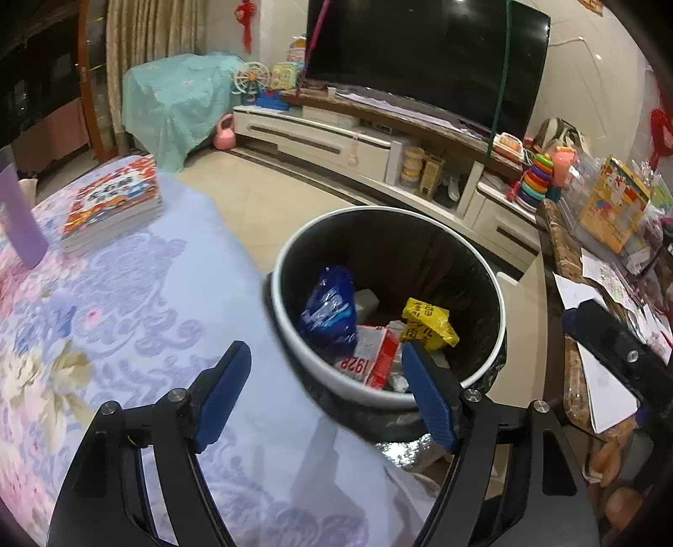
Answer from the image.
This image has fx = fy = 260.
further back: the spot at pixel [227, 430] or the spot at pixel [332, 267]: spot at pixel [332, 267]
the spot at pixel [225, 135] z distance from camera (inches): 58.3
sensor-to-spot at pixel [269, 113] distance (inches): 49.6
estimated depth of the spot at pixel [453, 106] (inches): 33.0
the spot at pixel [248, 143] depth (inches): 60.8
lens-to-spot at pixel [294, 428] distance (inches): 5.5
